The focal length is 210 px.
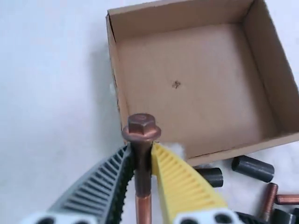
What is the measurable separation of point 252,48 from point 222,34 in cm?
3.9

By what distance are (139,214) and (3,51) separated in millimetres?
232

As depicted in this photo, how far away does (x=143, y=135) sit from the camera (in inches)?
4.40

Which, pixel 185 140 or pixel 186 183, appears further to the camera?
pixel 185 140

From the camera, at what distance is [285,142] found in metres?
0.179

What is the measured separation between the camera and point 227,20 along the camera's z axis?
0.253 m

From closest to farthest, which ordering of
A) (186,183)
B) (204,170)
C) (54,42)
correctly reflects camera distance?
(186,183) → (204,170) → (54,42)

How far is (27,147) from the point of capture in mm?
213

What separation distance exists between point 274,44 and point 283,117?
0.075 m

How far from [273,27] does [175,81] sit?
0.111 meters

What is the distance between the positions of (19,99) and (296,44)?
0.327 metres

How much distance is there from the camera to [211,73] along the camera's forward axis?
0.793ft

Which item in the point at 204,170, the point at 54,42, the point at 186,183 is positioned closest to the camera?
the point at 186,183

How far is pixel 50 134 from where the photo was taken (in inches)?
8.55

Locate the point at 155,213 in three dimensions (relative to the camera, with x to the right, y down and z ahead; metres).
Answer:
(0.005, 0.096, 0.204)

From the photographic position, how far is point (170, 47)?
0.247m

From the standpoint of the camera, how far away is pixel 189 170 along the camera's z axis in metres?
0.101

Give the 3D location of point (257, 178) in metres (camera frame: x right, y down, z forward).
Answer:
(0.105, 0.064, 0.206)

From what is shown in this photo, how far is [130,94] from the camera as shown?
231 mm

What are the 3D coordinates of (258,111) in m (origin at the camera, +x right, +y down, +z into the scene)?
(0.119, -0.001, 0.232)

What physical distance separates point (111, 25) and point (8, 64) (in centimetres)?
12.3

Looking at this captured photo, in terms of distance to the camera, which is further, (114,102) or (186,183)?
(114,102)

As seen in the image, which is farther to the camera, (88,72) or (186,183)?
(88,72)
